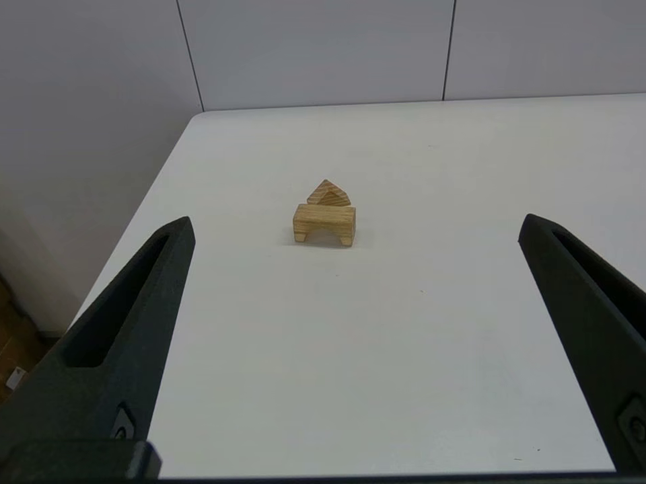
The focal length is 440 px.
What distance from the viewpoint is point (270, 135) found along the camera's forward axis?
0.645 meters

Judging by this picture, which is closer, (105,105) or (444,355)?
(444,355)

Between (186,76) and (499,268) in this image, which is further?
(186,76)

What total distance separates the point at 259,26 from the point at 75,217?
0.552 metres

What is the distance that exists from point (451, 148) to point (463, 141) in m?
0.030

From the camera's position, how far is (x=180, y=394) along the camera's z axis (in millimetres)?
327

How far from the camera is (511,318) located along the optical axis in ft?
1.196

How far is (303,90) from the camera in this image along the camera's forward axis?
27.85 inches

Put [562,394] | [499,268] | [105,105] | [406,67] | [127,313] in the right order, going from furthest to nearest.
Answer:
[105,105] > [406,67] > [499,268] > [562,394] > [127,313]

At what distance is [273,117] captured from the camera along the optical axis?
690mm

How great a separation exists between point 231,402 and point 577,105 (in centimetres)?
68.0

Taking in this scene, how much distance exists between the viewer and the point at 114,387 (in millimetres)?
73

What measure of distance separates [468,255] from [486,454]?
19.8cm

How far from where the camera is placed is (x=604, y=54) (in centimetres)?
66.0

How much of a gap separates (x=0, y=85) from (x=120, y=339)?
0.846m

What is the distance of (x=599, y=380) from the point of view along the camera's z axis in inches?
3.42

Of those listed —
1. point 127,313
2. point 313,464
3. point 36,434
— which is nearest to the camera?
point 36,434

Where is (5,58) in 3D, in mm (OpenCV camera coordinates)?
(-494, -287, 684)

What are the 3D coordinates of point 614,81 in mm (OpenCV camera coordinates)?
(468, -259, 687)

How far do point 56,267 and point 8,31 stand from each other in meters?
0.604

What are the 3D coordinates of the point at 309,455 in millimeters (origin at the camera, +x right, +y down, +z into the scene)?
(-9, 143, 287)

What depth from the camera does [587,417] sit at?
295 millimetres

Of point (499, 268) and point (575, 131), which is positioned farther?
point (575, 131)
